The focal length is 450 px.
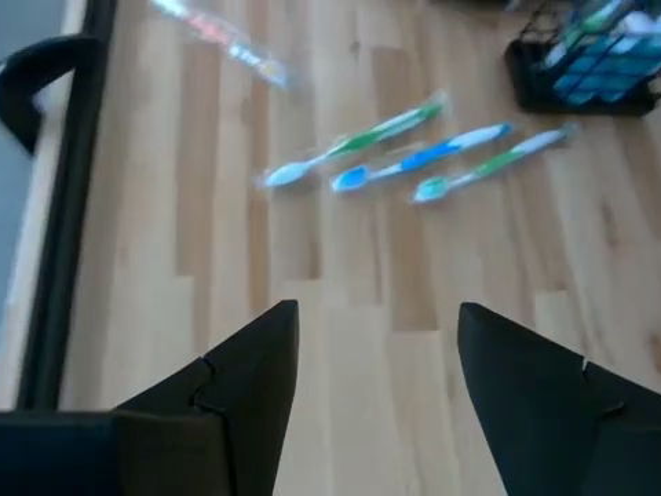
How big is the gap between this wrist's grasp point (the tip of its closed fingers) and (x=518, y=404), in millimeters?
40

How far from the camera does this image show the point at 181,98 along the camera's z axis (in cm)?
38.7

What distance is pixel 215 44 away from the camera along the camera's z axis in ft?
1.354

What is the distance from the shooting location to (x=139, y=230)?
13.45 inches

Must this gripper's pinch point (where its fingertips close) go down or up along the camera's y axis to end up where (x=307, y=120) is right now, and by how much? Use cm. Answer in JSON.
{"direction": "up", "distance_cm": 13.3}

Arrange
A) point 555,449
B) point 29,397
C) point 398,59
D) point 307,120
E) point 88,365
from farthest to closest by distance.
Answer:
1. point 398,59
2. point 307,120
3. point 88,365
4. point 29,397
5. point 555,449

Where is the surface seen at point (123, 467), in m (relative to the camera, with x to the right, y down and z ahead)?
(-0.017, 0.018, 0.037)

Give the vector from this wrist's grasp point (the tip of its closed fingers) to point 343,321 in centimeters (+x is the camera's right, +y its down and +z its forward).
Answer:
(-0.2, 3.6, 23.1)

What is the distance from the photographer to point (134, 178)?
0.356 metres

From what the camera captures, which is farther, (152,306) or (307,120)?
(307,120)

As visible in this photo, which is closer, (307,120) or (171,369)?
(171,369)

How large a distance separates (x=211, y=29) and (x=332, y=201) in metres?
0.204

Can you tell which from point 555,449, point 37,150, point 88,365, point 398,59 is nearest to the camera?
point 555,449

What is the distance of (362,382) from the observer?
32.6 centimetres

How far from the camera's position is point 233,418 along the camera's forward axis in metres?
0.064

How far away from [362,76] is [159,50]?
18.6cm

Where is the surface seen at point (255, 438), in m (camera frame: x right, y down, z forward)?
(-0.012, 0.032, 0.074)

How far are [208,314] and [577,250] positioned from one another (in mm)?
321

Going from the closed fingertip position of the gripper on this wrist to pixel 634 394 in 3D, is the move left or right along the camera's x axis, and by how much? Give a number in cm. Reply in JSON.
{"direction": "right", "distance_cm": 3.1}

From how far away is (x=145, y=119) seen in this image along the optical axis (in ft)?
1.231

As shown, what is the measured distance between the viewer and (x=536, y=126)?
436 mm

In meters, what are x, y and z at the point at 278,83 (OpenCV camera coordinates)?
(-0.047, -0.150, 0.408)

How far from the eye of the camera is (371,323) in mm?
343

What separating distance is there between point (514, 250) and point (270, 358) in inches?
13.71

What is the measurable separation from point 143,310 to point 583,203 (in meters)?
0.392

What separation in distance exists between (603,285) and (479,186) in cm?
13.9

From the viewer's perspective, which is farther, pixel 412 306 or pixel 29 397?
pixel 412 306
